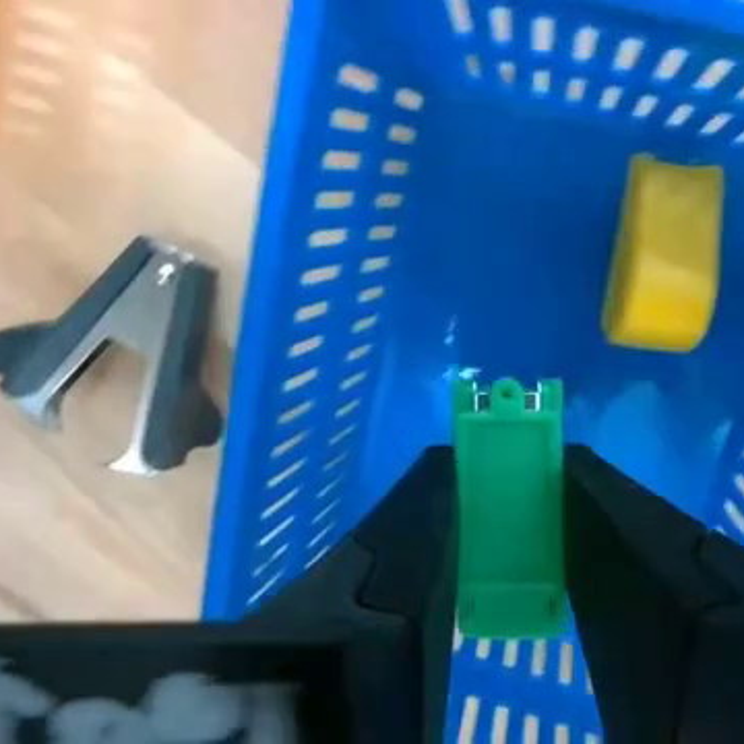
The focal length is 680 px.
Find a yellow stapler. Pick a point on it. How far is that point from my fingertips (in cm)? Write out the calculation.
Where the fingertips would meet: at (521, 485), depth ≈ 10.9 cm
Yellow stapler: at (662, 253), depth ≈ 12.8 cm
Ahead = object depth - fingertip depth = 12.8 - 10.9 = 1.9 cm
Right of the fingertips ≈ 2.9 cm
Down from the fingertips ≈ -4.1 cm
Total distance = √(ahead² + right² + down²) = √(1.9² + 2.9² + (-4.1)²) = 5.4 cm
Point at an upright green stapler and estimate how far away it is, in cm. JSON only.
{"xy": [509, 497], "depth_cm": 9.6}
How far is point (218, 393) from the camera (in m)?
0.180
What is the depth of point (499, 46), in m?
0.119
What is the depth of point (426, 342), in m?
0.165
